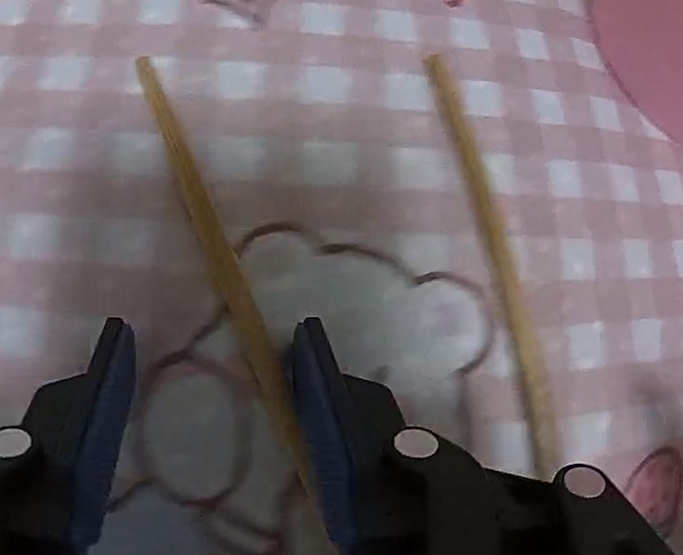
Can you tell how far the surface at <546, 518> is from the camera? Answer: 77 millimeters
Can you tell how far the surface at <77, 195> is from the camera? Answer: 129 millimeters
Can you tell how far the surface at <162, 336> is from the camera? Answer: 125 millimeters
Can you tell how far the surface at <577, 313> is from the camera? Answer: 151 millimeters
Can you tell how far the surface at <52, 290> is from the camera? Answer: 122 millimeters
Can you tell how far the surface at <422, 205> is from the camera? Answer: 149 millimeters
